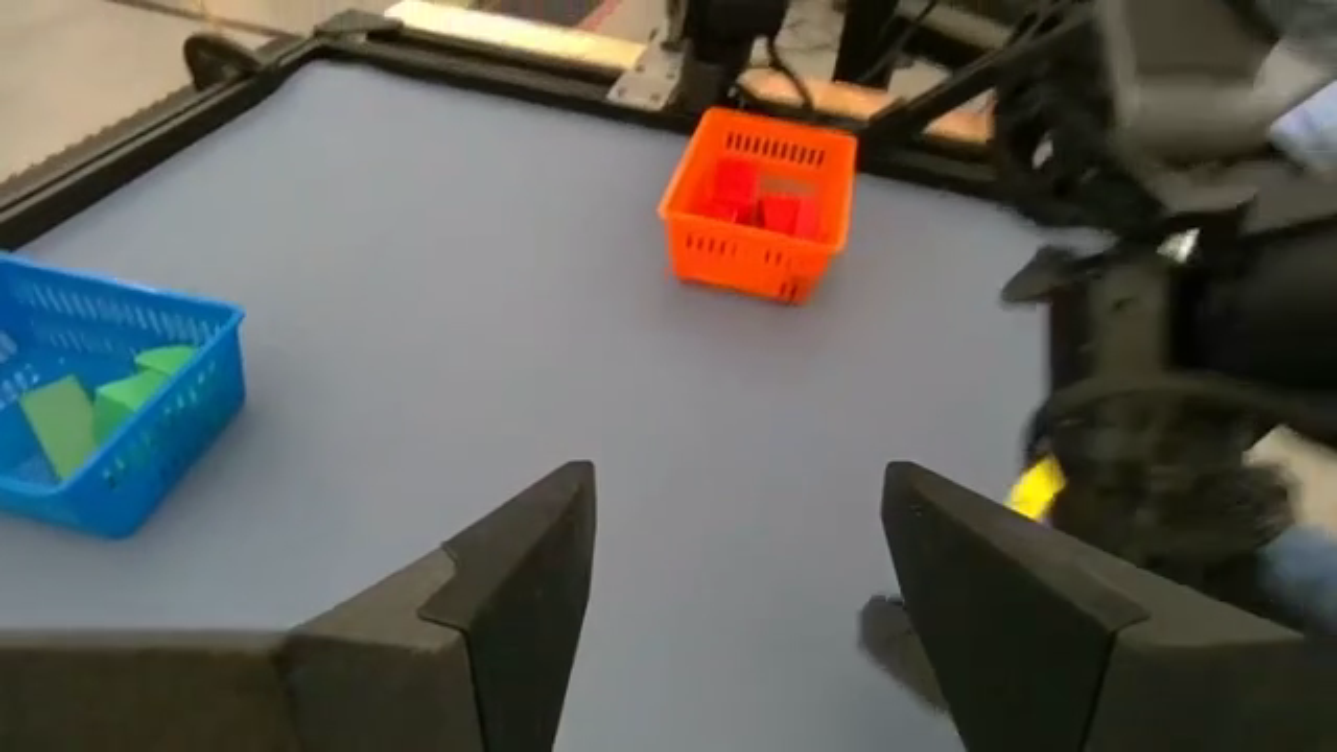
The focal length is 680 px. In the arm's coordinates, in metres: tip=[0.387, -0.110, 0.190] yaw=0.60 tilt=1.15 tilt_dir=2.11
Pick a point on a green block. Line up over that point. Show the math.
Green block: at (122, 395)
Spot straight below the gripper: below the image
Gap right in the image ≈ -0.240 m
Gap up in the image ≈ 0.146 m
Image right, in the arm's axes = (cos(yaw), sin(yaw)) = (cos(0.60), sin(0.60)) = (0.825, 0.565)
Image up, in the arm's axes = (-sin(yaw), cos(yaw)) = (-0.565, 0.825)
Move = gap right × image right + gap up × image up = -0.240 × (0.825, 0.565) + 0.146 × (-0.565, 0.825) = (-0.280, -0.015) m
New position = tip + move = (0.387, -0.110) + (-0.280, -0.015) = (0.107, -0.125) m
Distance to move = √((-0.280)² + (-0.015)²) = 0.280 m
Already lined up (within 0.02 m)? 0.280 ≥ 0.02, so no
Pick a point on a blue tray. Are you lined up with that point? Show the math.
Blue tray: at (80, 322)
Spot straight below the gripper: below the image
Gap right in the image ≈ -0.298 m
Gap up in the image ≈ 0.205 m
Image right, in the arm's axes = (cos(yaw), sin(yaw)) = (cos(0.60), sin(0.60)) = (0.825, 0.565)
Image up, in the arm's axes = (-sin(yaw), cos(yaw)) = (-0.565, 0.825)
Move = gap right × image right + gap up × image up = -0.298 × (0.825, 0.565) + 0.205 × (-0.565, 0.825) = (-0.362, 0.001) m
New position = tip + move = (0.387, -0.110) + (-0.362, 0.001) = (0.025, -0.109) m
Distance to move = √((-0.362)² + 0.001²) = 0.362 m
Lined up (within 0.02 m)? 0.362 ≥ 0.02, so no
